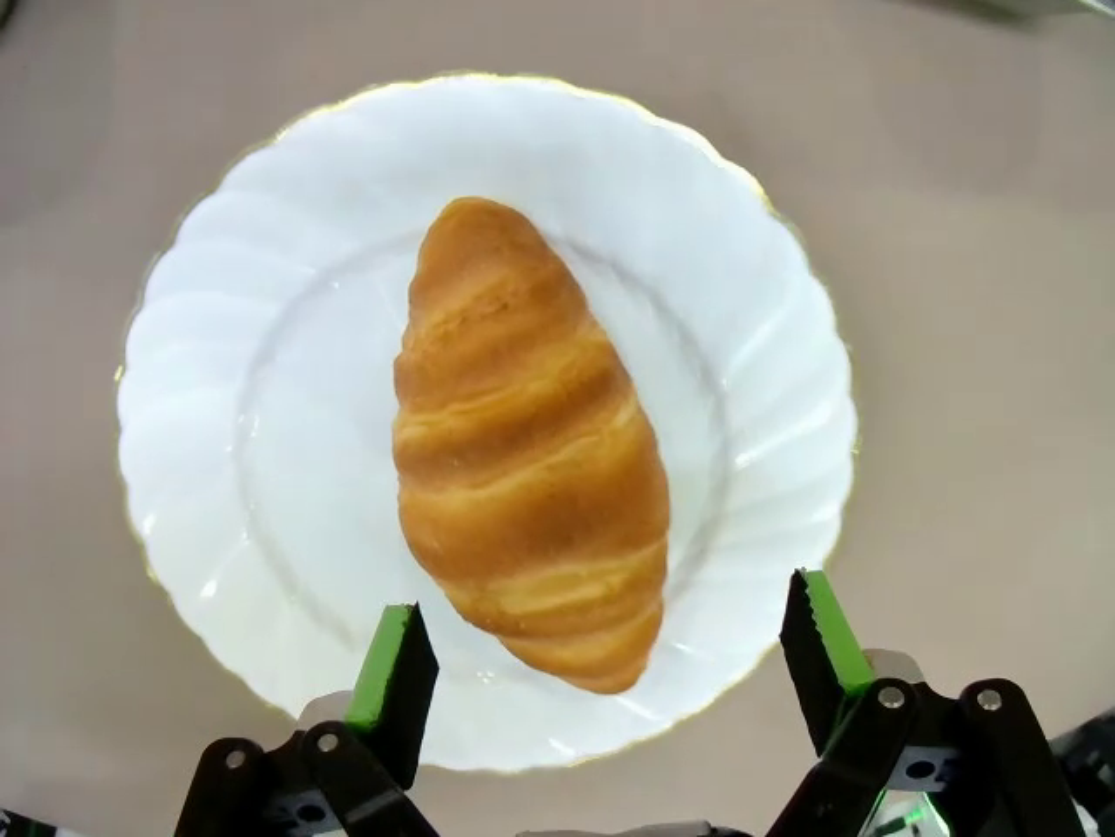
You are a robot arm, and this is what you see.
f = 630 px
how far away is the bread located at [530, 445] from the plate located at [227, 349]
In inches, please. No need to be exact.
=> approx. 4 inches
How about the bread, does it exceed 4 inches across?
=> no
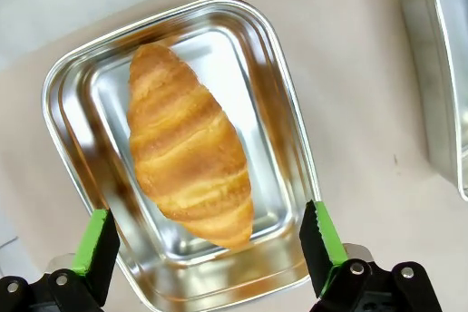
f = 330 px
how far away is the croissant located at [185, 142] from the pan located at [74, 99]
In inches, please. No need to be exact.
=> approx. 3 inches
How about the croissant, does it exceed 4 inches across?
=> no
